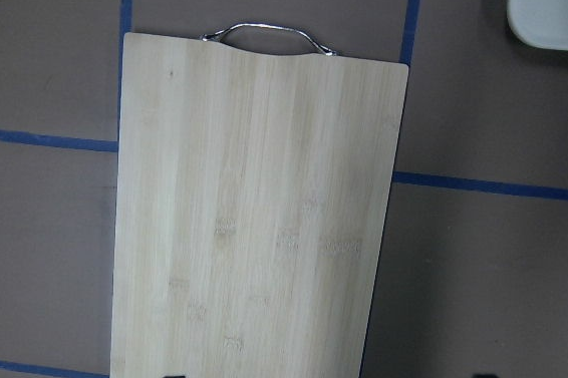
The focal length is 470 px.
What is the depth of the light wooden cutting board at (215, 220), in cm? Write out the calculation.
Actual size ≈ 24.2 cm
Edges: (116, 208), (379, 241)
Apparent size = √((379 − 116)² + (241 − 208)²) = 265 px
Distance = focal length × actual size ÷ apparent size = 470 × 24.2 ÷ 265 = 42.9 cm
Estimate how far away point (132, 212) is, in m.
0.43
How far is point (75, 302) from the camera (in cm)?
45.7
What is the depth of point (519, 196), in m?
0.41
